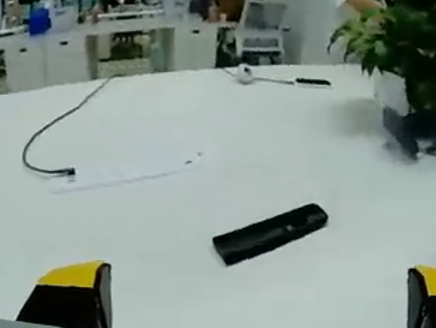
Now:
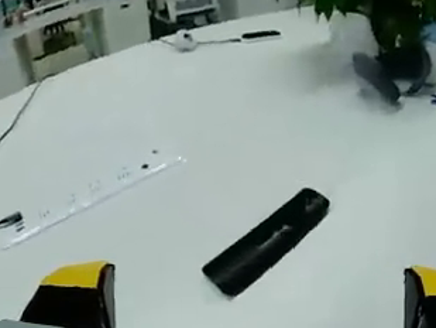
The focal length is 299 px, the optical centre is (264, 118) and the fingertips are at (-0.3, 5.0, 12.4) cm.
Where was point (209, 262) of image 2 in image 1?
[220, 235]
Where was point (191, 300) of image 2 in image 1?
[195, 267]
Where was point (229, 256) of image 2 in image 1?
[237, 236]
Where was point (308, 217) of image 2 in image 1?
[309, 224]
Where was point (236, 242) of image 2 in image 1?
[246, 228]
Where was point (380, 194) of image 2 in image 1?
[376, 222]
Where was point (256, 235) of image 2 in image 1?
[263, 225]
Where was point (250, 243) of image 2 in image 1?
[257, 230]
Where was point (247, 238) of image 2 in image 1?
[256, 225]
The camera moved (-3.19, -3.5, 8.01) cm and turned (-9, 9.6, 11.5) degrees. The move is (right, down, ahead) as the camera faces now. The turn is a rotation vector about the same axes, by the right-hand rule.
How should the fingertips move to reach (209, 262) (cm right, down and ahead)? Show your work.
Same point in image 1: (220, 235)
Lens distortion: too large to triangulate
Estimated depth ~ 25.4 cm
Right of the camera ~ -5.1 cm
Down from the camera ~ 13.4 cm
From the fingertips = (right, down, depth) - fingertips = (-5.1, 13.4, 25.4) - (-0.3, 5.0, 12.4) = (-4.8, 8.4, 13.0) cm
Is that point where the fingertips would close? no
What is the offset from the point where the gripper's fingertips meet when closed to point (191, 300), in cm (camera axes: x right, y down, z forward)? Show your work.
Same point in image 1: (195, 267)
Lens distortion: too large to triangulate
Estimated depth ~ 22.6 cm
Right of the camera ~ -6.5 cm
Down from the camera ~ 16.2 cm
From the fingertips = (right, down, depth) - fingertips = (-6.5, 16.2, 22.6) - (-0.3, 5.0, 12.4) = (-6.2, 11.2, 10.2) cm
Is that point where the fingertips would close? no
